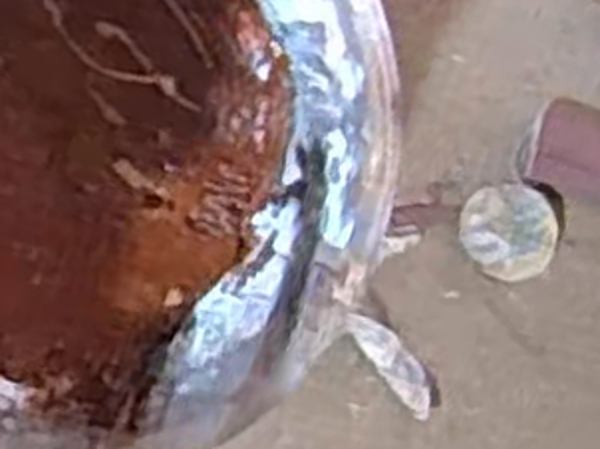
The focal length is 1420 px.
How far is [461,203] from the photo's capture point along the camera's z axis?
1.225m

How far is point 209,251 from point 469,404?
0.738 metres

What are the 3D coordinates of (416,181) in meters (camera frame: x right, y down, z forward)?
(0.101, -0.037, 1.234)

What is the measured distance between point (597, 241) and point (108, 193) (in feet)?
2.670

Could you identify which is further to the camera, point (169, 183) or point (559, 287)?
point (559, 287)

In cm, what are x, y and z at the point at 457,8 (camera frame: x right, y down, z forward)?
(14.2, -19.4, 127.8)

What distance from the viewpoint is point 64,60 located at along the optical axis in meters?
0.465

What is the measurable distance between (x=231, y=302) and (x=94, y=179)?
0.061 m

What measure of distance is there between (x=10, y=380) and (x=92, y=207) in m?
0.062

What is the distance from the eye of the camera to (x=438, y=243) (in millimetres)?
1219

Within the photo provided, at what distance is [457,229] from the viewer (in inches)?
48.08

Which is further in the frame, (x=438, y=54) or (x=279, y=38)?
(x=438, y=54)

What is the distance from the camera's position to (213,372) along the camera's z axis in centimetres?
45.1

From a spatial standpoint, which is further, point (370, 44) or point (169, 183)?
point (169, 183)

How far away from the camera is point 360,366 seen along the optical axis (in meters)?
1.180

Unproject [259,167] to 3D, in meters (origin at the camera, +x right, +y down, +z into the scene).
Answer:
(-0.013, -0.019, 0.476)

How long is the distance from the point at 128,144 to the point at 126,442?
0.327ft

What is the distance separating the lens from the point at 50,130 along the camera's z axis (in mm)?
467

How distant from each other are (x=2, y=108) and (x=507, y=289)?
0.798m

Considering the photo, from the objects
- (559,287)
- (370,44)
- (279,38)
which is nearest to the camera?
(370,44)

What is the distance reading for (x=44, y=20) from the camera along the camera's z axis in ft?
1.515

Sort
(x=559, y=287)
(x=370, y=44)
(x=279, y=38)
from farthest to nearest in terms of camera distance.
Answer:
(x=559, y=287), (x=279, y=38), (x=370, y=44)

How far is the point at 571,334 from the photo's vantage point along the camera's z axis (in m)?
1.198
